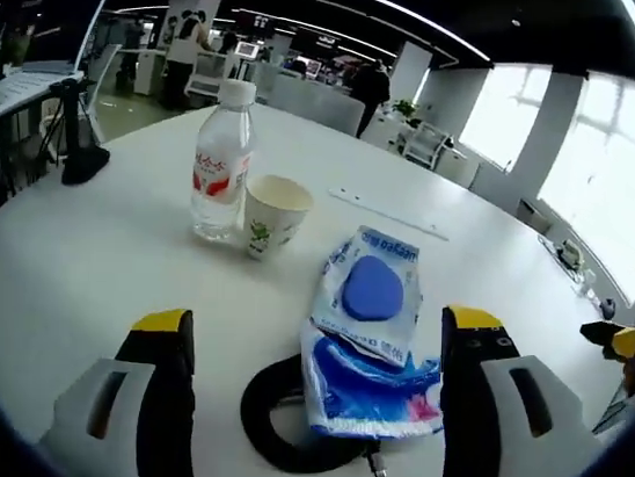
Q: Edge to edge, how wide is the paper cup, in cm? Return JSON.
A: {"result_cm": 6.0}
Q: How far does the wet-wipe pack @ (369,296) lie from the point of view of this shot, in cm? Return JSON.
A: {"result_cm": 25.8}
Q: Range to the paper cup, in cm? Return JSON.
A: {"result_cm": 26.2}
